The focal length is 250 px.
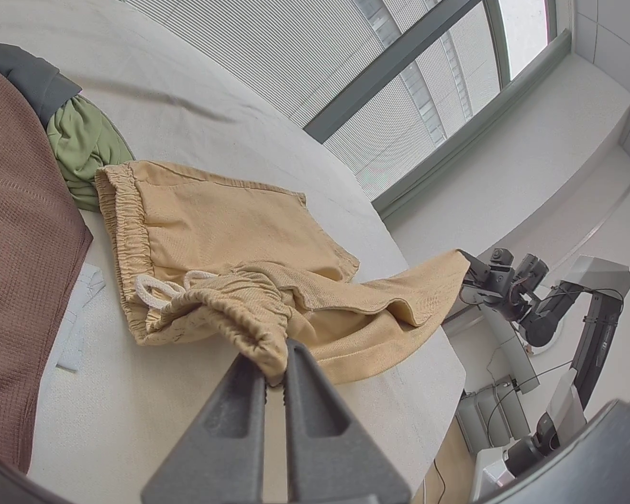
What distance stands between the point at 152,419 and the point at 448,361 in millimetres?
1064

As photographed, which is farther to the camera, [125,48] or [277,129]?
[277,129]

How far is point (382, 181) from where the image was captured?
2.04m

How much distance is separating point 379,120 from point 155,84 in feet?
4.94

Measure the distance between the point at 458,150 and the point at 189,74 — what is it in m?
2.08

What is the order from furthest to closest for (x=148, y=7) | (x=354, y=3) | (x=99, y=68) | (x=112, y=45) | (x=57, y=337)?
(x=354, y=3) → (x=148, y=7) → (x=112, y=45) → (x=99, y=68) → (x=57, y=337)

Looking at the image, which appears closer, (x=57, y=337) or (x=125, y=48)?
(x=57, y=337)

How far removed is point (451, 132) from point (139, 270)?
234.2cm

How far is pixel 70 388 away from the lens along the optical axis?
107mm

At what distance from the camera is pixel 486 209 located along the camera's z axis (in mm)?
1823

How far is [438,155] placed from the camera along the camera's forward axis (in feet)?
6.20

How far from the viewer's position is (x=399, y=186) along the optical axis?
2057mm

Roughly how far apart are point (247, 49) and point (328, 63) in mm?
477

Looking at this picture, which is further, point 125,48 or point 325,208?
point 325,208

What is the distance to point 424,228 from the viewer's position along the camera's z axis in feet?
6.83

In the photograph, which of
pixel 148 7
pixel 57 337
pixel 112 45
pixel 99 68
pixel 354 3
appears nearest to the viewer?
pixel 57 337

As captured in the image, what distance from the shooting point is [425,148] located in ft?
6.20

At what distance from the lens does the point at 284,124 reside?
1.00 metres

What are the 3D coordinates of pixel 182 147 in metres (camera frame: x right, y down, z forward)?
(-0.209, -0.164, 0.332)

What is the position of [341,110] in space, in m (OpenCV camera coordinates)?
(0.186, -0.841, 1.353)

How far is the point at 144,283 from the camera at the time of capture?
15.7 cm

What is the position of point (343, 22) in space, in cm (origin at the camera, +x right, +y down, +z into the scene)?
(20.2, -115.6, 95.5)

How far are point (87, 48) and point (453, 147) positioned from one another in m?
2.30
